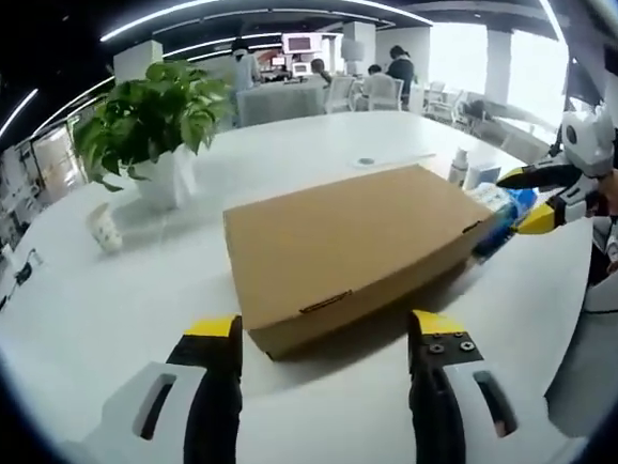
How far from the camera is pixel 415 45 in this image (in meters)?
3.744

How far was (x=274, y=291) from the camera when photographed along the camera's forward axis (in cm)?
16.6

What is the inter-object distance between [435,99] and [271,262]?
5.012 meters

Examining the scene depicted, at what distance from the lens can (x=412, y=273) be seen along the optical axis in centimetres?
18.4

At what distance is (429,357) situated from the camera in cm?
6.7

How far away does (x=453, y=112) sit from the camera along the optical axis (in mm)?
3111

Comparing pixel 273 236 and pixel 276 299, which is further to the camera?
pixel 273 236

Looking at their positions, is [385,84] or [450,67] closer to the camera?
[385,84]

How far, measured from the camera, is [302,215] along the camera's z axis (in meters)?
0.235

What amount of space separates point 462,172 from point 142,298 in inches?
22.35

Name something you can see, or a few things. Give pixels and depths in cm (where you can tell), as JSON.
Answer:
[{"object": "closed shoe box", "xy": [353, 248], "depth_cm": 19.4}, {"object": "potted plant", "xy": [150, 130], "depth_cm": 29.8}, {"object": "white table", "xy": [96, 302]}, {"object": "small cup", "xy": [104, 227]}]

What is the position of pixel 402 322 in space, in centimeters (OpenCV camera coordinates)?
(10.3, 10.3, 22.5)

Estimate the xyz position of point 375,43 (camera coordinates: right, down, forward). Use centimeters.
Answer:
(185.3, -536.0, 457.8)

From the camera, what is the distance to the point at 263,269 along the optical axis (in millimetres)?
183

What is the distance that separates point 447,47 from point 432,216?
5.935 meters

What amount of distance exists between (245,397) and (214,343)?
0.495 ft

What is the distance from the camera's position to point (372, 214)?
0.229 meters

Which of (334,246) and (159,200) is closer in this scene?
(334,246)
